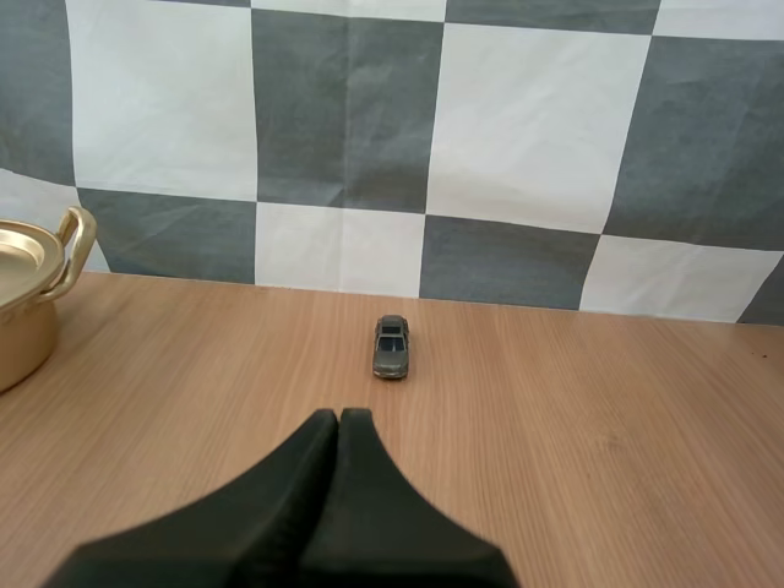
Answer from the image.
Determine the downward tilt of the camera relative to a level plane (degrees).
30

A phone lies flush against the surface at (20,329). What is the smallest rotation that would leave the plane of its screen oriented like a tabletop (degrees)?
81

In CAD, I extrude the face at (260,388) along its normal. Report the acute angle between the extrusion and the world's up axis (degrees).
0

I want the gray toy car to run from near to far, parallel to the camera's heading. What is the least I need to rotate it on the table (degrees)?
2

